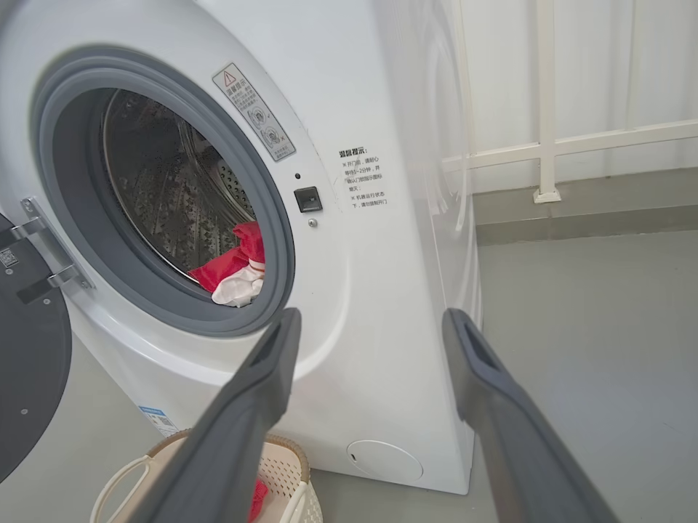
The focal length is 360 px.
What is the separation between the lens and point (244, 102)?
0.293m

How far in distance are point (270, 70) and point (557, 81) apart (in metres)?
0.885

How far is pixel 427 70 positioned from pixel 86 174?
44.7cm

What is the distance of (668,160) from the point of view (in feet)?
3.016

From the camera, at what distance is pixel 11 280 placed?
44.8cm

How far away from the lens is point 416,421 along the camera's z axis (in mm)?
418

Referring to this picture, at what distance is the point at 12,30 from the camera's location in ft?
1.079

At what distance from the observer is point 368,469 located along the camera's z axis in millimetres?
527

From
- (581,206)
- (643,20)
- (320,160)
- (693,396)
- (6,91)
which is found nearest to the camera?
(320,160)

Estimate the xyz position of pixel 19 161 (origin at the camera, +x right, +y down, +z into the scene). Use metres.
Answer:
(-0.405, -0.123, 0.432)

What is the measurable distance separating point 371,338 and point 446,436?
0.165 meters

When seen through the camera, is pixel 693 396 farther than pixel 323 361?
Yes

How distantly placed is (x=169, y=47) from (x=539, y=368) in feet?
2.380

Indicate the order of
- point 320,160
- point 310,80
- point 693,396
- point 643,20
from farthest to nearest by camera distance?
point 643,20
point 693,396
point 320,160
point 310,80

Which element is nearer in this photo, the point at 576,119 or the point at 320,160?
the point at 320,160

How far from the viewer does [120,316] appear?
1.770 ft

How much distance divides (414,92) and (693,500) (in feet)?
1.929

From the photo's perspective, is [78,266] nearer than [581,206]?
Yes

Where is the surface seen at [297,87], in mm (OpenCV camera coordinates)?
(-36, -124, 253)

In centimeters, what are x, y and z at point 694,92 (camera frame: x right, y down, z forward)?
(81.4, -40.0, 77.4)

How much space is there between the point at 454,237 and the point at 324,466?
1.364 ft

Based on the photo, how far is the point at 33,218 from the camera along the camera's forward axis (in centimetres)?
46.9

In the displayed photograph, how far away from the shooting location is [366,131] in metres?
0.253
